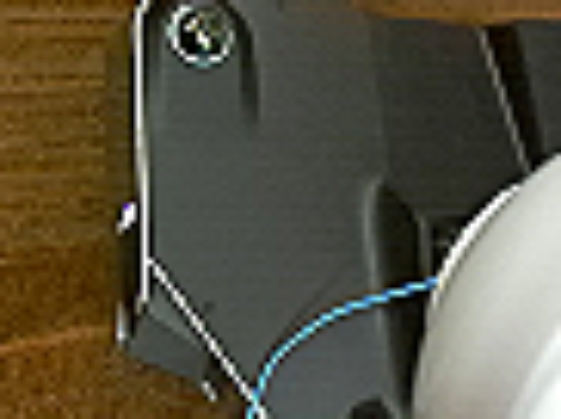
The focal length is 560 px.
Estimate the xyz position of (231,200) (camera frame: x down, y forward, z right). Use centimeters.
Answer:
(-0.8, 46.8, -4.0)

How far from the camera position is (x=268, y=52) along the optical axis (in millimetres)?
510

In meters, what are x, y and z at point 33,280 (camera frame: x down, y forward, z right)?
(0.081, 0.671, -0.283)

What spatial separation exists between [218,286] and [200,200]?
7.2cm

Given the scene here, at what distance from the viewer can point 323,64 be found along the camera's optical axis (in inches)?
20.56

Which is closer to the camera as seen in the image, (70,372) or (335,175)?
(335,175)

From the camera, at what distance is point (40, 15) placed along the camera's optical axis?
70.5cm

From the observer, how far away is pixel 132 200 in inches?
18.55

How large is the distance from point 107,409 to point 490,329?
2.022 feet

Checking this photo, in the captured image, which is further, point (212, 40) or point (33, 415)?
point (33, 415)

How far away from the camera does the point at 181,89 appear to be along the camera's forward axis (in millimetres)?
482

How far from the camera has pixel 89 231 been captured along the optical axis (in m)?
0.661

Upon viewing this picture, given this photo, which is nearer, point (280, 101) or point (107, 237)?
point (280, 101)

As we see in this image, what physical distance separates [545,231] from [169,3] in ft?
1.385

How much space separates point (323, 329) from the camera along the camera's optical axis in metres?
0.458

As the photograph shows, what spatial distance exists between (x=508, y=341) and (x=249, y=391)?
1.040 feet

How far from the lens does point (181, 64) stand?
485 millimetres

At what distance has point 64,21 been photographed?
69.9 centimetres

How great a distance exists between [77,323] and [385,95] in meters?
0.441

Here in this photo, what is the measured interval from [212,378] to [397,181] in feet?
0.846

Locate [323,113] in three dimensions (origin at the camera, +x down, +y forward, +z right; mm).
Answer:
(-88, 509, 40)
